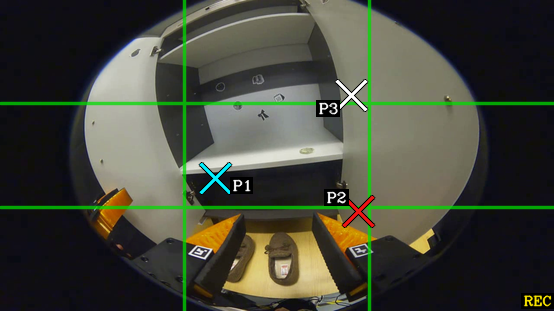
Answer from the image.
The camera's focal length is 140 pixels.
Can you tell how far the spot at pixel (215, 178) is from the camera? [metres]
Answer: Roughly 0.546m.
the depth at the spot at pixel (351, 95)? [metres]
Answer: Roughly 0.193m.
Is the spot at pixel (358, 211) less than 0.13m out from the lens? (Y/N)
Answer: N.
